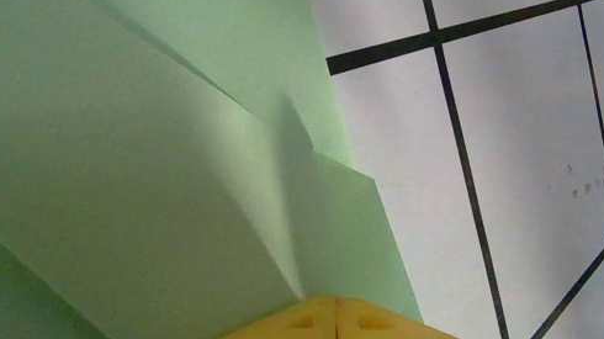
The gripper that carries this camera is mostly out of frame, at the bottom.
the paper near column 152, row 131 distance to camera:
7.5 centimeters
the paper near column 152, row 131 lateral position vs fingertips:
Left 2.8 centimeters
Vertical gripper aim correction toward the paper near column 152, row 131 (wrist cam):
Up
